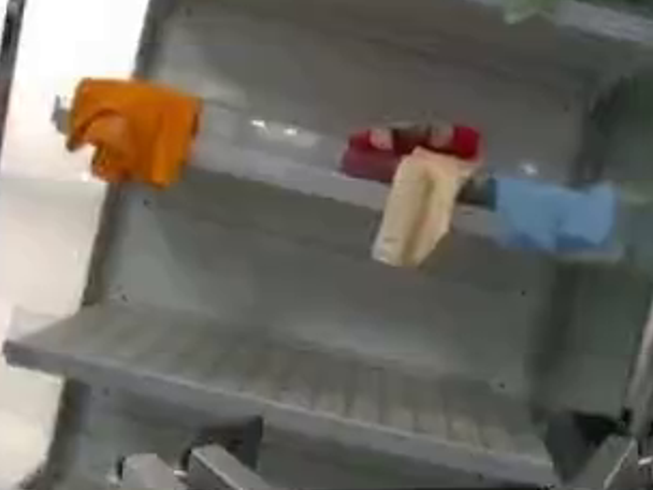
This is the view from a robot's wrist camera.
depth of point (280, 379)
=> ~119.4 centimetres
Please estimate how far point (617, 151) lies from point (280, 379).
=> ~72.1 centimetres
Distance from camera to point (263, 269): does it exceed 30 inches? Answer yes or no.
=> Yes
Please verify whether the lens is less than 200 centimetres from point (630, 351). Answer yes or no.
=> Yes
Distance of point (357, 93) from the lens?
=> ~142.9 centimetres
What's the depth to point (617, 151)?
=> ~125.2 centimetres
